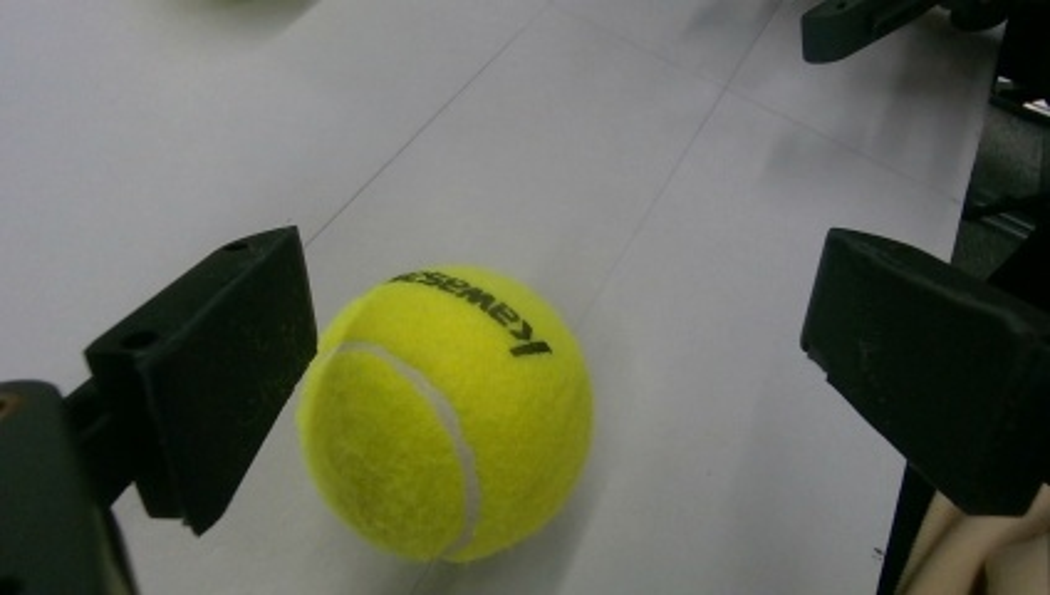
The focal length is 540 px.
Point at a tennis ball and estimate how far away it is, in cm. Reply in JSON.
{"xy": [446, 405], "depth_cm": 9.8}
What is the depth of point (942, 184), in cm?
22.6
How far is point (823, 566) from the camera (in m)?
0.152
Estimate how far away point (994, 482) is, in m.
0.065
